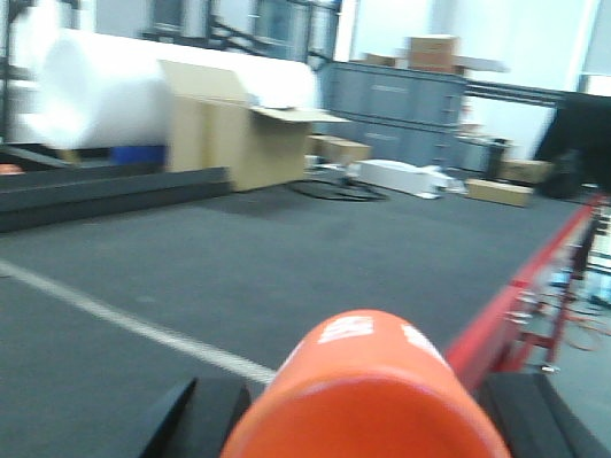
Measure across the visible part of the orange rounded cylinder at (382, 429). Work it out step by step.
Actual size ≈ 4.1 cm
Edge pixels: (234, 429), (496, 429)
Apparent size = 496 − 234 = 262 px
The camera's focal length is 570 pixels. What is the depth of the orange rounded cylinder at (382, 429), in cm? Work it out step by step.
Depth = focal length × actual size ÷ apparent size = 570 × 4.1 ÷ 262 = 8.9 cm
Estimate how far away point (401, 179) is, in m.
1.984
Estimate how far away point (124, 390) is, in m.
0.641
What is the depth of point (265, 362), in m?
0.744
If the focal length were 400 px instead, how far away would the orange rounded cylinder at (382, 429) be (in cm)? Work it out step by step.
Depth = focal length × actual size ÷ apparent size = 400 × 4.1 ÷ 262 = 6.3 cm
